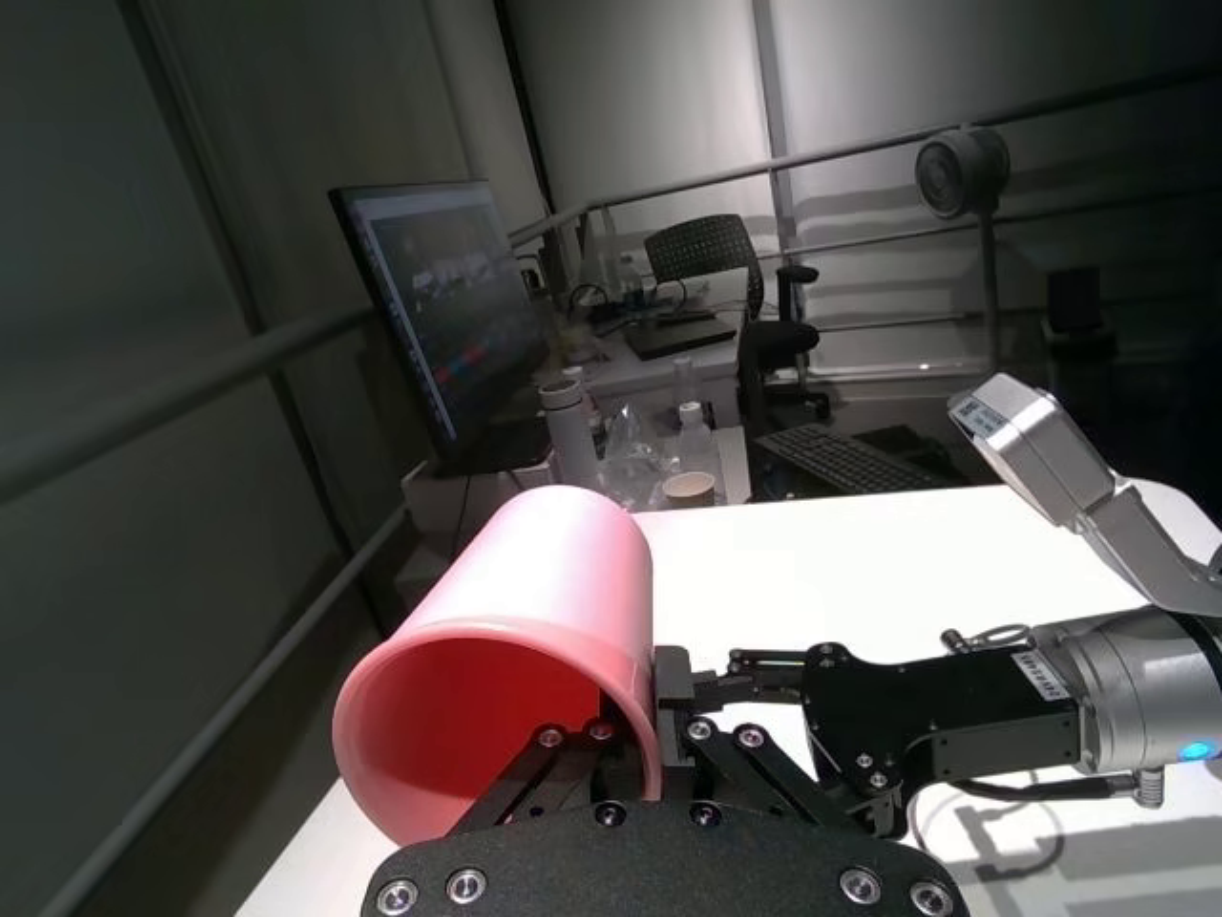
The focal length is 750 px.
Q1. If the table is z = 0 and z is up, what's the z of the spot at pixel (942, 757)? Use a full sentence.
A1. Relative to the table, the height of the spot at pixel (942, 757) is 10.7 cm.

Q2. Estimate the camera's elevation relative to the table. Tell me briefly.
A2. The lens's height over the table is 33.1 cm.

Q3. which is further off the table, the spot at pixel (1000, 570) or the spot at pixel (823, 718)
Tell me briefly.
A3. The one that's higher is the spot at pixel (823, 718).

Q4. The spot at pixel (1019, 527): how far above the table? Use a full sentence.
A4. Measured up from the table, the spot at pixel (1019, 527) is at 0.0 cm.

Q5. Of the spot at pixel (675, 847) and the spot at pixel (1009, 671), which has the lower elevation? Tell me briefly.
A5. The one that's lower is the spot at pixel (1009, 671).

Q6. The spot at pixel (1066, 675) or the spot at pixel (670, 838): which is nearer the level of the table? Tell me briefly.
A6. The one that's lower is the spot at pixel (1066, 675).

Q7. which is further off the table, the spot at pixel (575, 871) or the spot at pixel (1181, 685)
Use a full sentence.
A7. Of the spot at pixel (575, 871) and the spot at pixel (1181, 685), the spot at pixel (575, 871) is higher.

